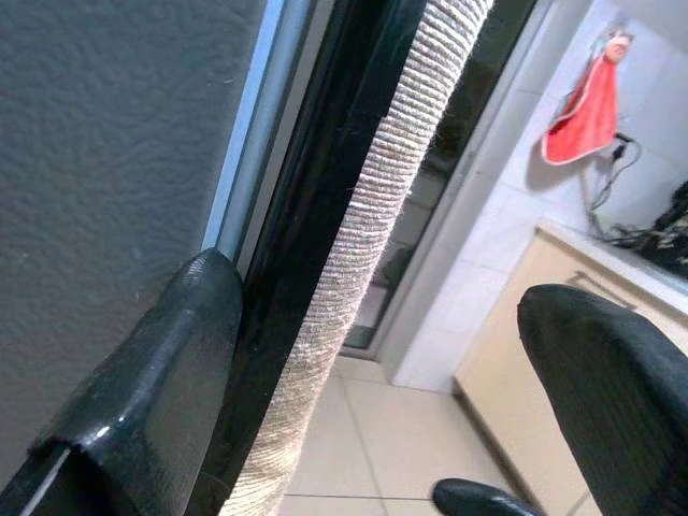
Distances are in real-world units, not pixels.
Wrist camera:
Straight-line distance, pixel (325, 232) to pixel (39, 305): 2.6 in.
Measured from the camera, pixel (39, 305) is 3.8 in away.
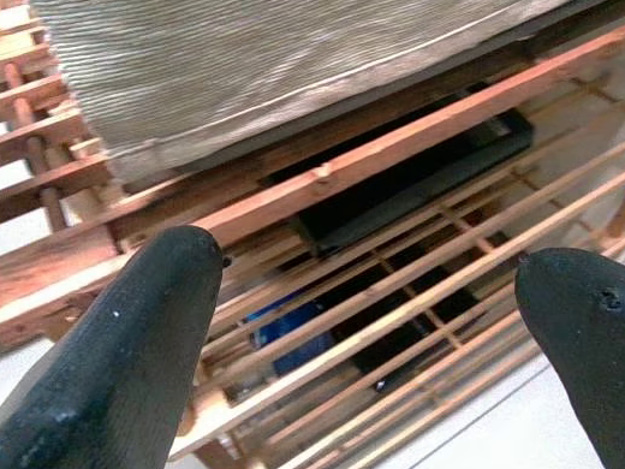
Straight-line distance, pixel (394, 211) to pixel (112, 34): 11.2 in.
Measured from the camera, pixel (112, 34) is 6.0 in away.
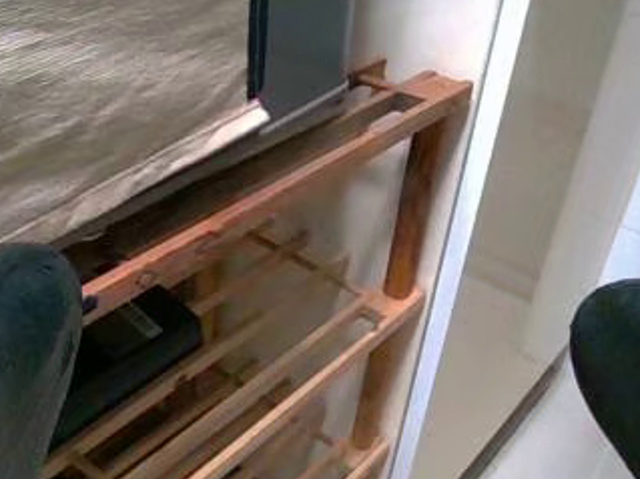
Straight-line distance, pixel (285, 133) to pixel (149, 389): 8.1 in.
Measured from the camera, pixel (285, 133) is 16.3 in away.
